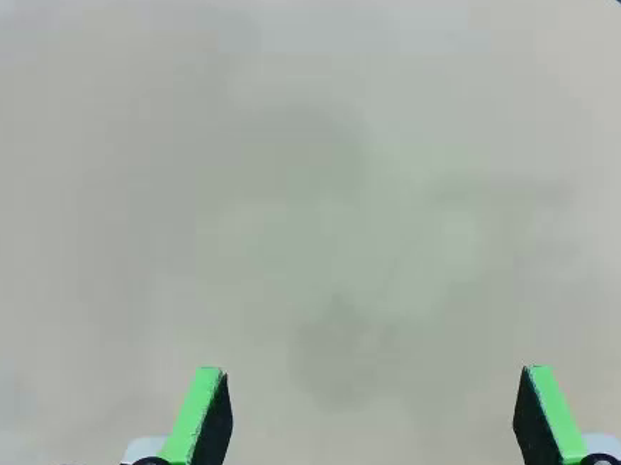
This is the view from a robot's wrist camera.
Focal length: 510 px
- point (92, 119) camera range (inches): 10.3
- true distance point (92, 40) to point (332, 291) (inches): 7.9
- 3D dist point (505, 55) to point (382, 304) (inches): 6.8
